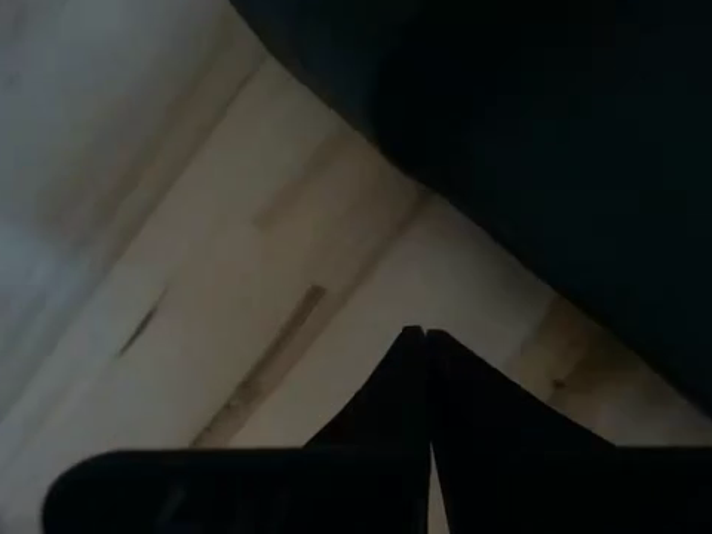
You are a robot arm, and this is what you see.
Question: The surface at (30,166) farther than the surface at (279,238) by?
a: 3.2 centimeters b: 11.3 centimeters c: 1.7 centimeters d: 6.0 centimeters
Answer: a

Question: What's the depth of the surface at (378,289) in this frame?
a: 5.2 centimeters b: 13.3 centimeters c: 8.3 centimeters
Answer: b

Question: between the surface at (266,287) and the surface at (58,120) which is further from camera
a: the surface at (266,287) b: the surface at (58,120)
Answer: b

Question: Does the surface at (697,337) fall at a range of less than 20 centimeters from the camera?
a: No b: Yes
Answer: b

